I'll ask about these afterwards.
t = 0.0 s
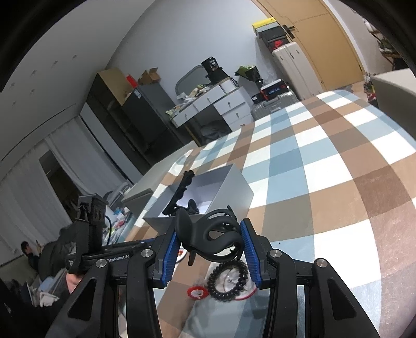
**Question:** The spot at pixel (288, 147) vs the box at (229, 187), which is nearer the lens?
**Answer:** The box at (229, 187).

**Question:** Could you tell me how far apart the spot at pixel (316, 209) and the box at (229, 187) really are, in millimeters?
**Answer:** Roughly 112 mm.

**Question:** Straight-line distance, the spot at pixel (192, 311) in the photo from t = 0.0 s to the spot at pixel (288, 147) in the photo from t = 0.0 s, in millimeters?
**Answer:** Roughly 318 mm.

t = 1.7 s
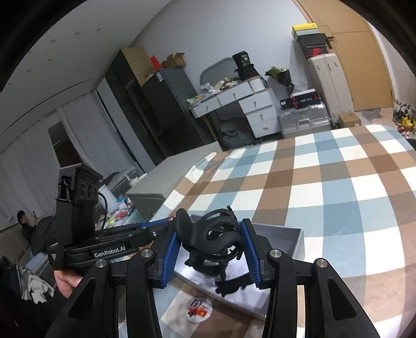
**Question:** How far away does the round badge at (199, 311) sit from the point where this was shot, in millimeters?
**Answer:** Roughly 159 mm.

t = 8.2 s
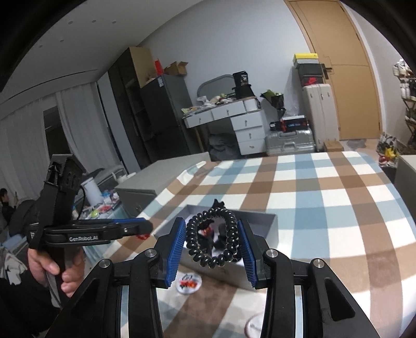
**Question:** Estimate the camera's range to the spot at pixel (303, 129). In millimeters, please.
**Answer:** Roughly 1225 mm.

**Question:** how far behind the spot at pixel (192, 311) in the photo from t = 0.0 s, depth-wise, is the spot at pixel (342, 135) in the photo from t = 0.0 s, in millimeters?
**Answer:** Roughly 67 mm.

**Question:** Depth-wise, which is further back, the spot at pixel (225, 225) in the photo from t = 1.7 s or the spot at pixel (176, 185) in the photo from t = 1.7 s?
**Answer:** The spot at pixel (176, 185) in the photo from t = 1.7 s.

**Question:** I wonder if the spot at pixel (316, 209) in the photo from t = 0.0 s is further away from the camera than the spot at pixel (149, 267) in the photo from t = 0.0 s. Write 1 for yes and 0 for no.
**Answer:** 1

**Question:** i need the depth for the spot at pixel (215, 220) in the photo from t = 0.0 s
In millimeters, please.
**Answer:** Roughly 107 mm.

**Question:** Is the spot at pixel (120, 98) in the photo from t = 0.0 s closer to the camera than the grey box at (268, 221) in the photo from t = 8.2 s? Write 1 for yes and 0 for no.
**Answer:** 0

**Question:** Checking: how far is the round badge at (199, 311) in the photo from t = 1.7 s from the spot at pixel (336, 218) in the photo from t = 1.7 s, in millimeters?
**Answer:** Roughly 233 mm.

